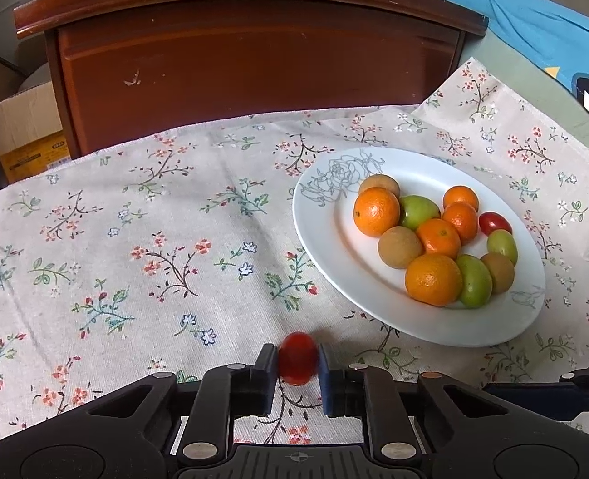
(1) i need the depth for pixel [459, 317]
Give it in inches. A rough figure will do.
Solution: 7 in
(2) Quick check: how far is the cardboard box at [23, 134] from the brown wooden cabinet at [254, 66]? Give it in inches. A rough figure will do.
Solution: 12 in
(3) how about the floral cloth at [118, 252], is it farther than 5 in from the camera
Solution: yes
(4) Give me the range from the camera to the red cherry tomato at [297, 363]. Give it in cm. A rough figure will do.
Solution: 14 cm
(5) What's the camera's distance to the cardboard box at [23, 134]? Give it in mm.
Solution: 313 mm
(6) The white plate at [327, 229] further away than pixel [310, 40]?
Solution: no
